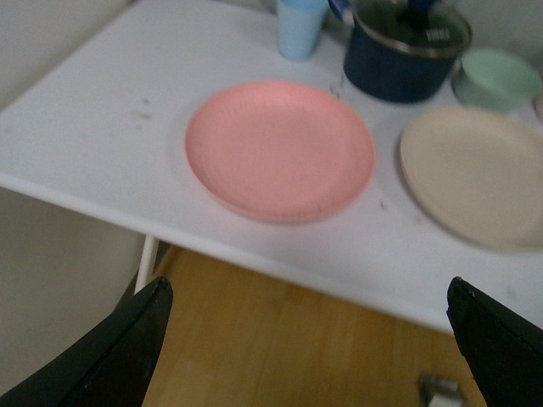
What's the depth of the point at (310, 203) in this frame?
0.384 metres
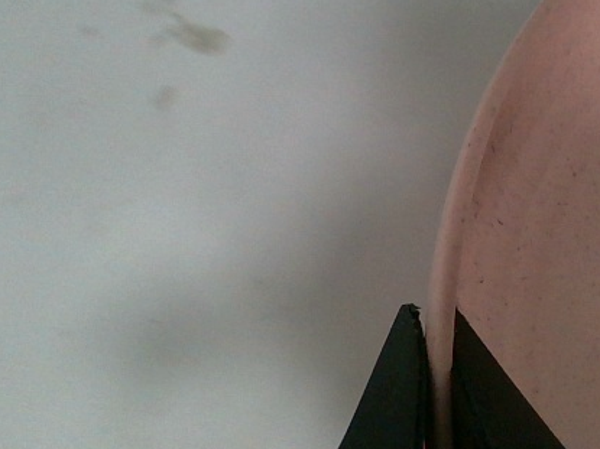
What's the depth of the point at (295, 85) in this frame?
0.172 metres
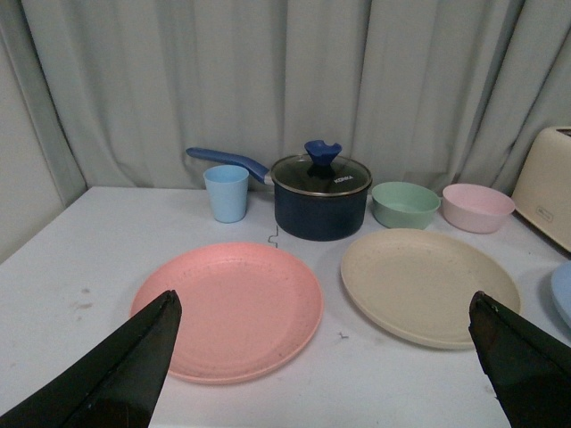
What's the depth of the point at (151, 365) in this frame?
0.083 metres
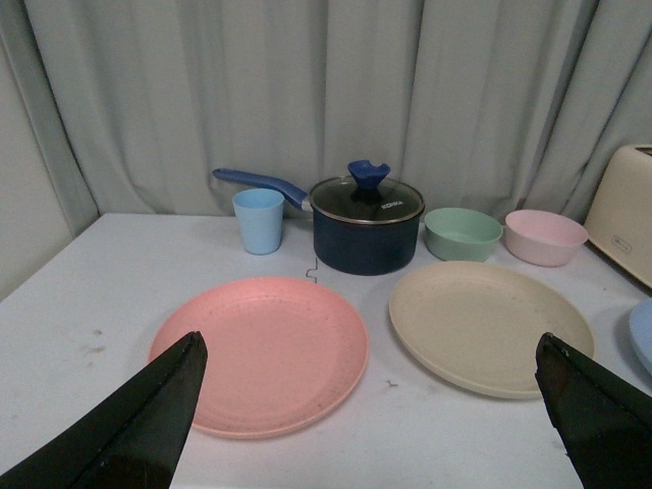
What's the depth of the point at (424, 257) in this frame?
0.631 metres
